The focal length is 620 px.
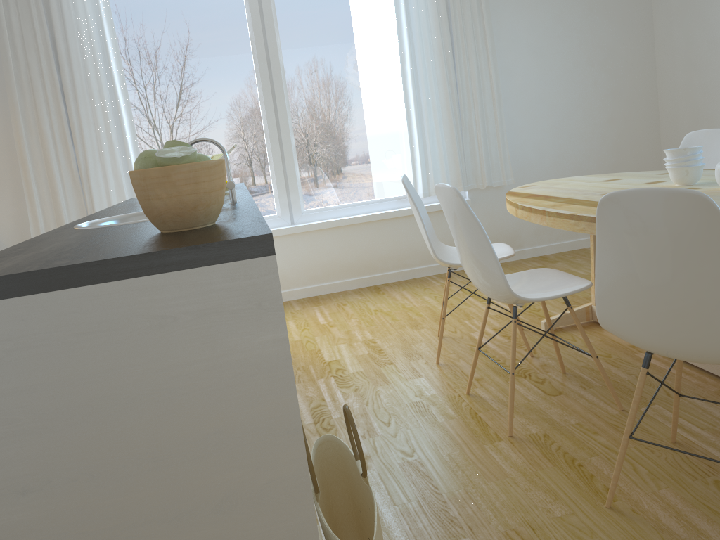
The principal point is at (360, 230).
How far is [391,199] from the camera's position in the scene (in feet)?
15.6

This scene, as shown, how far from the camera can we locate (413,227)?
4741mm

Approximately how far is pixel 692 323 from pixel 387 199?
3.37m

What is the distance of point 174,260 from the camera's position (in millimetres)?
1077

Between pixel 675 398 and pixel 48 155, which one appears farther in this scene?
pixel 48 155

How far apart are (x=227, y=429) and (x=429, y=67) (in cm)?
381

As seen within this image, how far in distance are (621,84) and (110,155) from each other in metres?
3.90

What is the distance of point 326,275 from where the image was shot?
4645 mm

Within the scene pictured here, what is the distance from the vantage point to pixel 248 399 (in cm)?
113

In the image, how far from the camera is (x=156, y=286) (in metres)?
1.08

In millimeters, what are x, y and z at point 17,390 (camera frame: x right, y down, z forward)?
(-578, 269, 1049)

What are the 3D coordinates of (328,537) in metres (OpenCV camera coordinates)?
(-0.07, 0.64, 1.31)

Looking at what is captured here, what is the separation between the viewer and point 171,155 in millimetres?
1280

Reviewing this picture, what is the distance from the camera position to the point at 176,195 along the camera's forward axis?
1.29 metres

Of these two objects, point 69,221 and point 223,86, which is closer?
point 69,221

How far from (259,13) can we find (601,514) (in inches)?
150

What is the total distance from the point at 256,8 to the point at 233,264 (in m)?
3.70

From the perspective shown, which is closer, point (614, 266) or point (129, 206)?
point (614, 266)

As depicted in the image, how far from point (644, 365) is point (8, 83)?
4046 mm

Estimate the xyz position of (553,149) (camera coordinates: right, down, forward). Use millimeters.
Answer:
(1520, -641, 4902)

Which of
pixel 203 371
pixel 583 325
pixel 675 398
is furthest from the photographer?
pixel 583 325

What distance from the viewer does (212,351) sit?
1.11 meters

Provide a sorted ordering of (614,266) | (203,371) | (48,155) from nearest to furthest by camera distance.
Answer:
(203,371)
(614,266)
(48,155)
